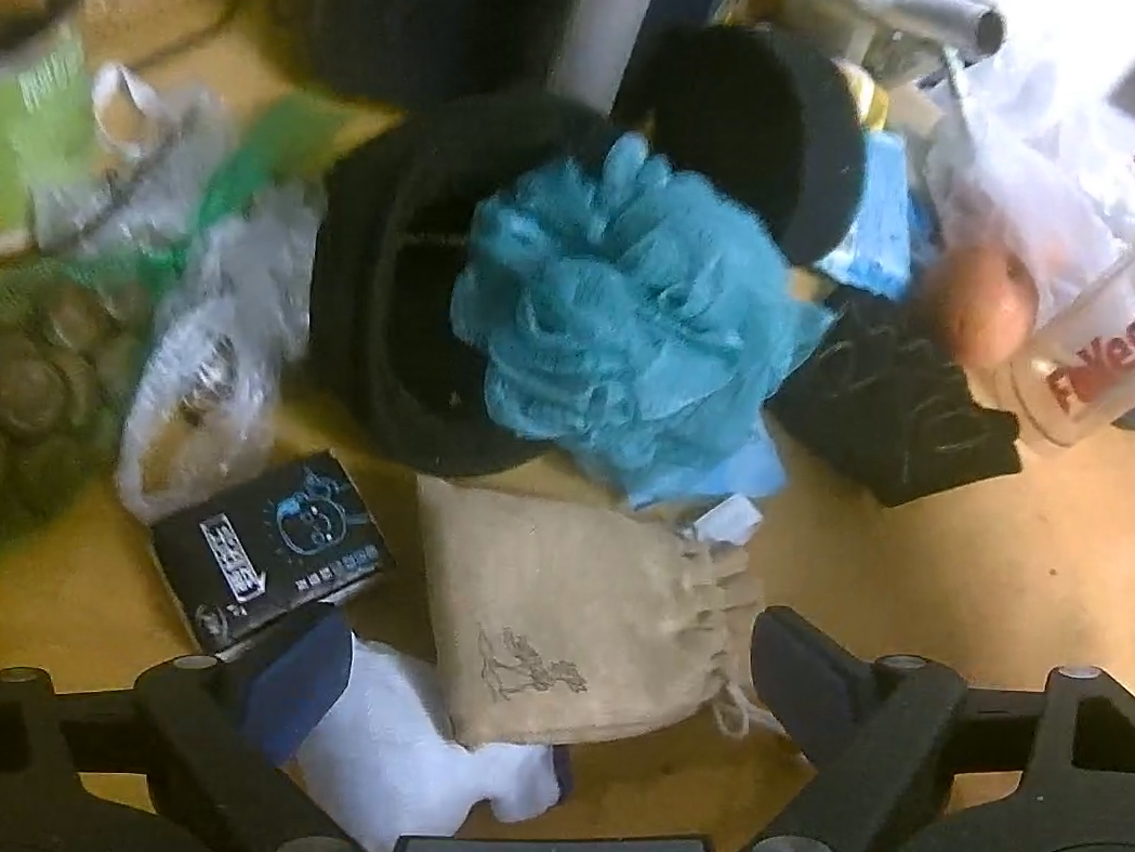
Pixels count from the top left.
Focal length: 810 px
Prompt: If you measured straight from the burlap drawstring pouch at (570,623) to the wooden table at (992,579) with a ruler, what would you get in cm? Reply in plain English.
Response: It comes to 26.7 centimeters.

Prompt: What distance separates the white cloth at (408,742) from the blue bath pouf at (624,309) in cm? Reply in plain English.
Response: Close to 14.8 centimeters.

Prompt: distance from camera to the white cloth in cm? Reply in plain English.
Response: About 21.3 centimeters from the camera.

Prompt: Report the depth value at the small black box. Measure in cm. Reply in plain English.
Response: It's about 24.6 centimeters away.

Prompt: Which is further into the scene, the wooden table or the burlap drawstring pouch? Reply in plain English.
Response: It would be the wooden table.

